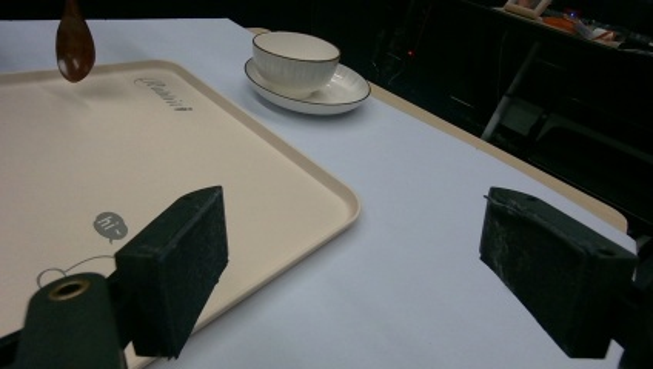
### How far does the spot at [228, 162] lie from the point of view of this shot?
33.3 cm.

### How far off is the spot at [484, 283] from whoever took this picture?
27.2 cm.

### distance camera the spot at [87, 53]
35.3 cm.

